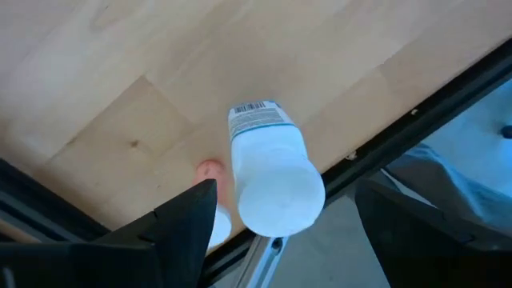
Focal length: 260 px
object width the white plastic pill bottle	4 cm.
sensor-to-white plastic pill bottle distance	11 cm.
